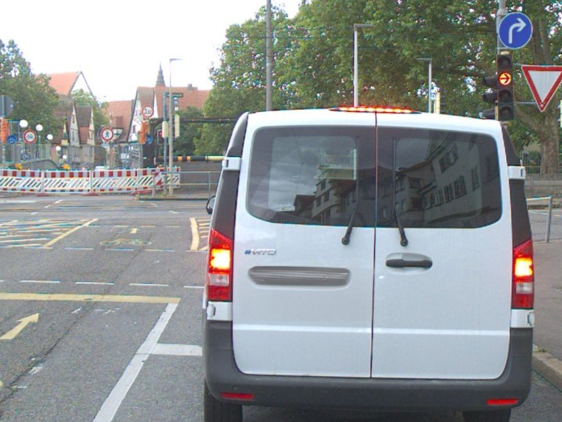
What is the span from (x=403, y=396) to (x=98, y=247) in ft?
44.8

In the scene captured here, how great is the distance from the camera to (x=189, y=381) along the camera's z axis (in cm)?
775

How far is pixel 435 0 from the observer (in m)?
41.2

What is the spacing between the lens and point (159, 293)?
12.6m

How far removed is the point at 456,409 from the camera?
544 centimetres

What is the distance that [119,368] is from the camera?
811cm

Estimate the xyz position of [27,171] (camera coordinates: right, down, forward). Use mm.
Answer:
(-11246, -1669, 46028)

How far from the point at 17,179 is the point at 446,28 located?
19.9 metres

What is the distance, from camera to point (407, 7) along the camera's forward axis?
4179 centimetres

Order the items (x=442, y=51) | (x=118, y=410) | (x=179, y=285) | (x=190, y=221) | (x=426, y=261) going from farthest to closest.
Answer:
(x=442, y=51)
(x=190, y=221)
(x=179, y=285)
(x=118, y=410)
(x=426, y=261)

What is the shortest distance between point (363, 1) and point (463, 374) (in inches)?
1572

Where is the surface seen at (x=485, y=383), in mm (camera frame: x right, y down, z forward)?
(1082, 868, 5411)

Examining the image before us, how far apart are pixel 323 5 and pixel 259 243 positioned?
3903cm

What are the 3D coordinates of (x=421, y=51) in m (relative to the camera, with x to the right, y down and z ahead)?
(5.75, -6.23, 41.81)

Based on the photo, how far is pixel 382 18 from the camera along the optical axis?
42190mm

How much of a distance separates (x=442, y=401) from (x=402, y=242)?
32.6 inches

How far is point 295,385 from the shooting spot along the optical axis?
5.39 metres

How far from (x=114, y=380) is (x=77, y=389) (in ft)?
1.20

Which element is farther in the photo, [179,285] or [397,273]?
[179,285]

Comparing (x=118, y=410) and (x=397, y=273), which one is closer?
(x=397, y=273)

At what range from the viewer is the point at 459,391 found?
5.31 m

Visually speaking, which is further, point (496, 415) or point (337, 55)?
point (337, 55)

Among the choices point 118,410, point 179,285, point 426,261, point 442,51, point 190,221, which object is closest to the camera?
point 426,261
